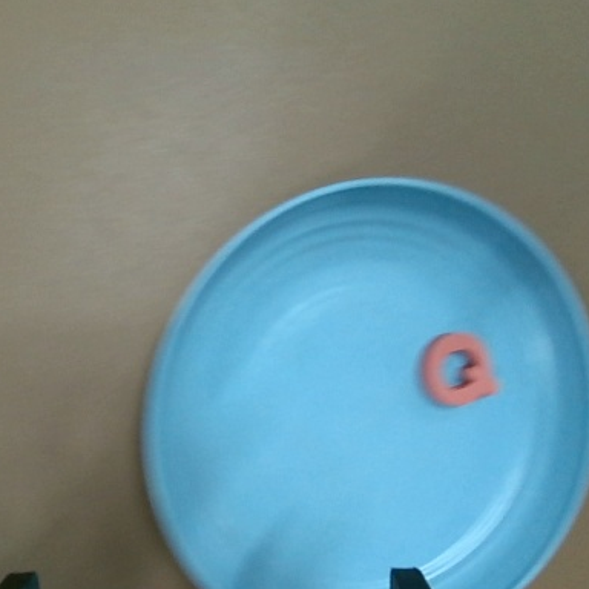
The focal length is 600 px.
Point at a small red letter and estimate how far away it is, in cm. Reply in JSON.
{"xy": [476, 385], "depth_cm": 26.3}
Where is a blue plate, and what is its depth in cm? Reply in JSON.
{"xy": [316, 462], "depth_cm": 25.8}
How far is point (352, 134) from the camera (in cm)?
25.4
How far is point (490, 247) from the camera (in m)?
0.26
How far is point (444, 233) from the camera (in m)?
0.26
